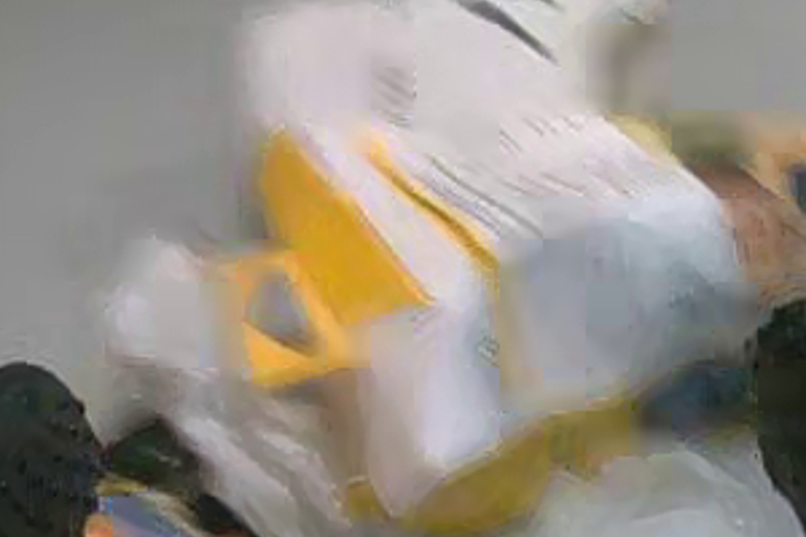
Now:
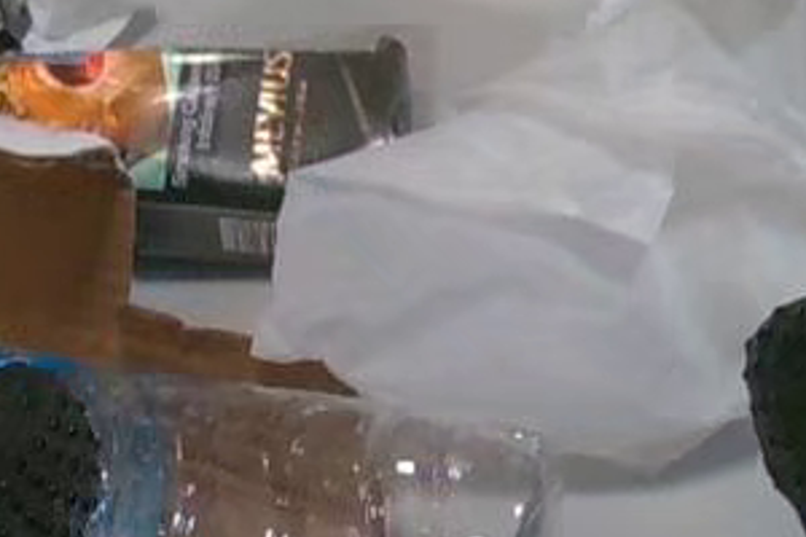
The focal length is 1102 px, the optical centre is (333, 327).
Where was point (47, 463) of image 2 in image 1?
on the gripper
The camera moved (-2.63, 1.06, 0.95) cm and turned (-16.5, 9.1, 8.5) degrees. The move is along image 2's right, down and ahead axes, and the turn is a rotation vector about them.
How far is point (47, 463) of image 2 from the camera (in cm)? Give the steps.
Match in image 1: it moves with the camera, so can't triangulate
Depth by eye ≈ 9.2 cm
